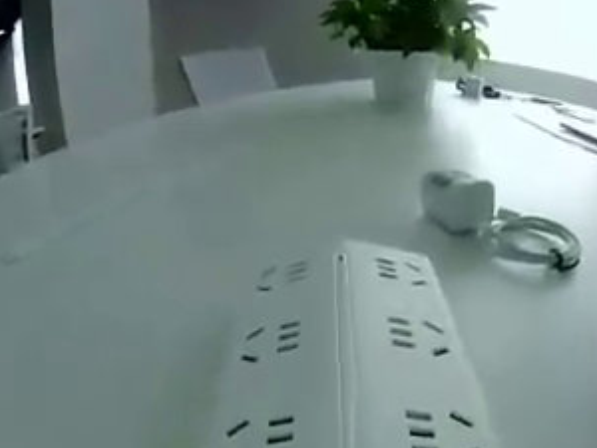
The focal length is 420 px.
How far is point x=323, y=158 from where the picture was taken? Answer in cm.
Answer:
48.1 cm
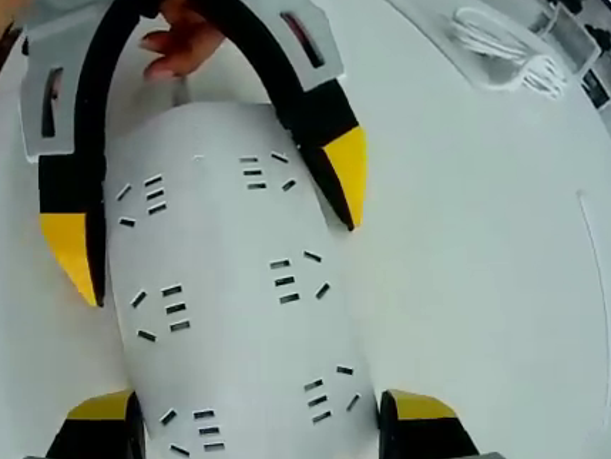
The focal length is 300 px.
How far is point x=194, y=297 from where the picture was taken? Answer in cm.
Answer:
9.6 cm
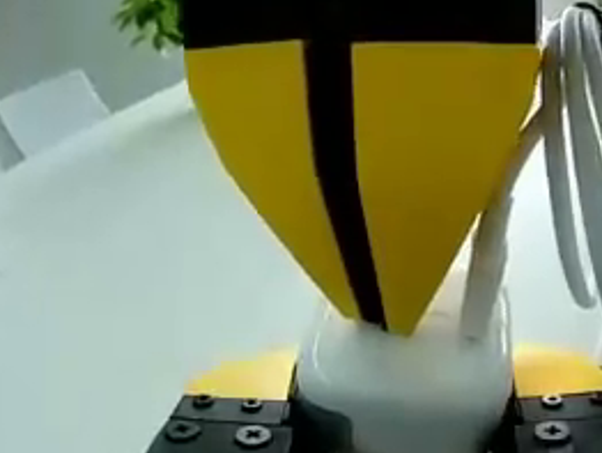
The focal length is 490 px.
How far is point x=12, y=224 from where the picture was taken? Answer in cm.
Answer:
54.8 cm
